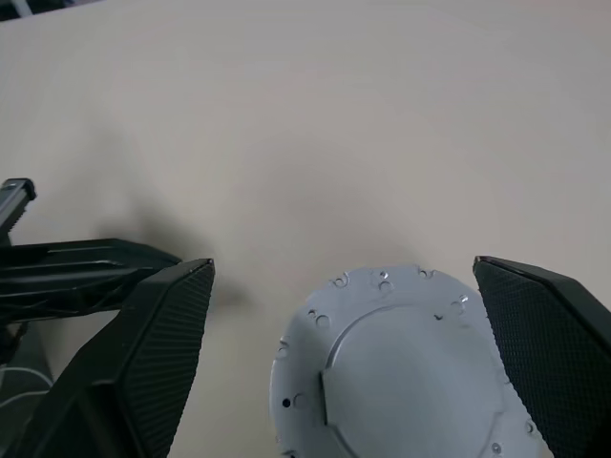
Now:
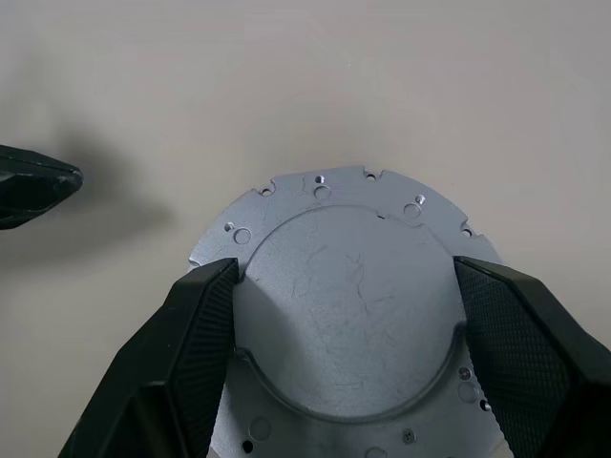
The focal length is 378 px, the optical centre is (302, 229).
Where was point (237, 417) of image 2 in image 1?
out of view
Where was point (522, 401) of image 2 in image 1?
on the gripper
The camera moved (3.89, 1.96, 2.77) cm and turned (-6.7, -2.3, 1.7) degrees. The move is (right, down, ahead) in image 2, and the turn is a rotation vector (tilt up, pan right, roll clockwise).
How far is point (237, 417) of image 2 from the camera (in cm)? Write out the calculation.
Same point in image 1: out of view, so can't triangulate
Depth ≈ 8.5 cm
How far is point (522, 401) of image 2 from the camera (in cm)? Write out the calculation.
Same point in image 1: it moves with the camera, so can't triangulate
Depth ≈ 6.7 cm
